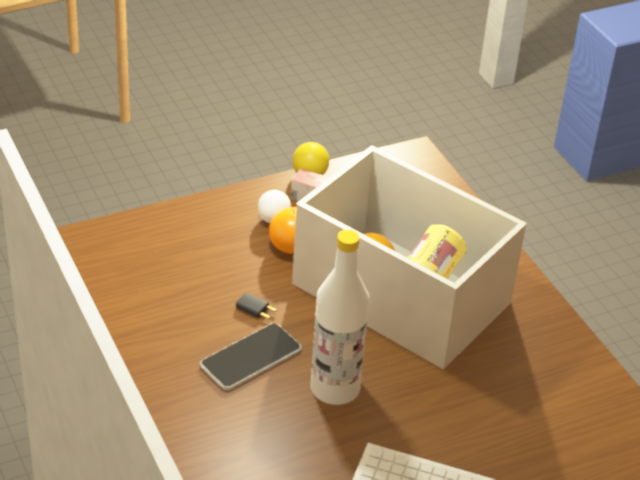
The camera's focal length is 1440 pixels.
- So how far away from us is the ball at pixel <272, 204> in this picture? [m] Just the number.
= 2.44
- Check whether the distance from the camera to the charger at pixel <253, 305> exceeds 0.9 m.
= yes
- Say whether the phone at pixel <250, 356> is located less than 4 m from the camera that shot this.
= yes
